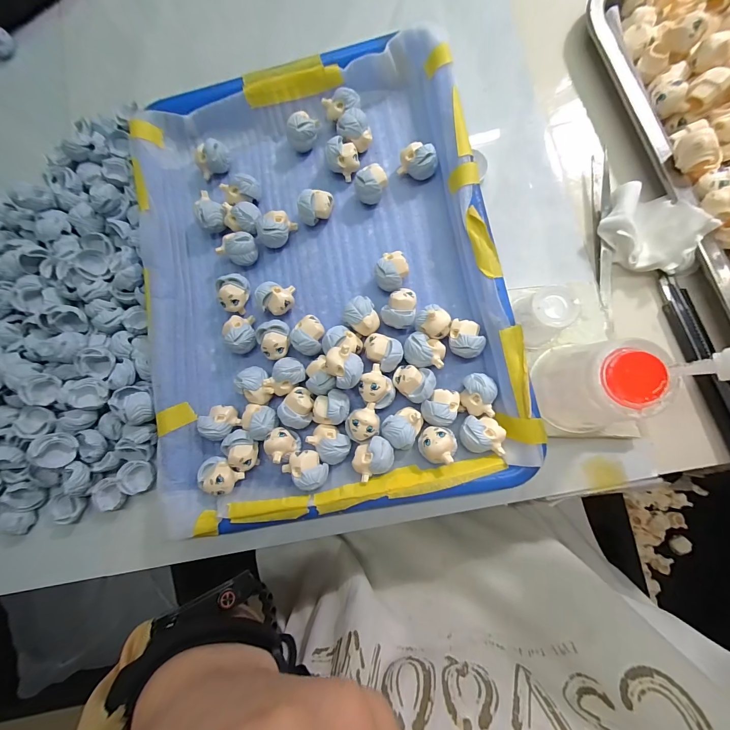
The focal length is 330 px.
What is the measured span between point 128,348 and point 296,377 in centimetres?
13.7

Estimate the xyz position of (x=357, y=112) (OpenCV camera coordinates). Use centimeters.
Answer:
(-0.6, -18.9, 24.7)

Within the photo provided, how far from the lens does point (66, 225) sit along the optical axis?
27.5 cm

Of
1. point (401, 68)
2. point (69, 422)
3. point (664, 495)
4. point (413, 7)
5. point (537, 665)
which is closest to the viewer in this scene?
point (537, 665)

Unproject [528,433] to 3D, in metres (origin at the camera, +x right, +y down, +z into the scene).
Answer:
(0.101, 0.042, 0.202)

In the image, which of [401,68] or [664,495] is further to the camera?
[664,495]

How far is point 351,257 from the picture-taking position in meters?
0.255

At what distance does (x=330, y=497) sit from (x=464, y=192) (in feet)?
0.726

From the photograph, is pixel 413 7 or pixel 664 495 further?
pixel 664 495

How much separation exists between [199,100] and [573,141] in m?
0.297

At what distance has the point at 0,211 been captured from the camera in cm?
28.7

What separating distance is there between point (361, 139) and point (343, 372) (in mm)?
184

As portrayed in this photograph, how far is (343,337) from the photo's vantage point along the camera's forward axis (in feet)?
0.749

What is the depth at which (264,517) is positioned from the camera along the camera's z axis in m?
0.213

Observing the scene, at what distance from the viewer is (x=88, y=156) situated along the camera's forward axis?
28.3 cm

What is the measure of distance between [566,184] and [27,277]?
1.432 feet

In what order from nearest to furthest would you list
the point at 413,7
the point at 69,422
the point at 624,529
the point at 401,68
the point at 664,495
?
the point at 69,422, the point at 401,68, the point at 413,7, the point at 624,529, the point at 664,495

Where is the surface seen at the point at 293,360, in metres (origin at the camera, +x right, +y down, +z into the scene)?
(-0.051, -0.003, 0.234)

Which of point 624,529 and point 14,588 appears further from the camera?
point 624,529

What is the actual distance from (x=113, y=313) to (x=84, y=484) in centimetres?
12.8

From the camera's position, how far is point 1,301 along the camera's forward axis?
260 mm

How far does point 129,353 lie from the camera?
0.253 meters

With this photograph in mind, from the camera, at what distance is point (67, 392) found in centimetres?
23.6
